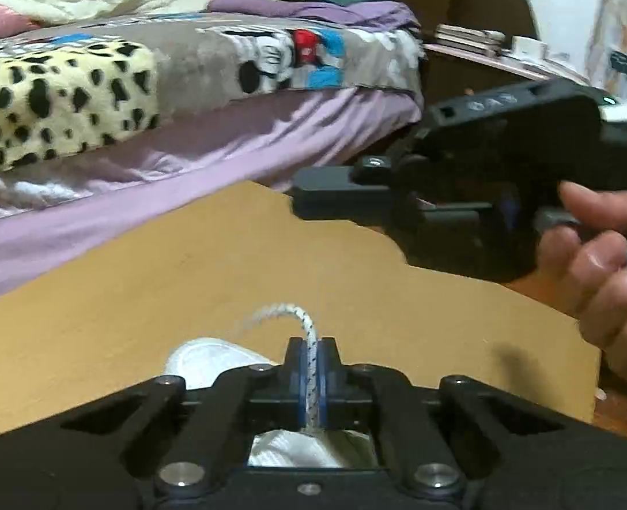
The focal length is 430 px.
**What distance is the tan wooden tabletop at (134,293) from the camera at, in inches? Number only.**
14.8

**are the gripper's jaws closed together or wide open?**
nearly closed together

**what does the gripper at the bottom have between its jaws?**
it's got a white cord with dark flecks pinched between its jaws.

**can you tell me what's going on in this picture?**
a black gripper is working over a tan table in a bedroom, with a hand holding another black device on the right and a bed with cartoon bedding behind.

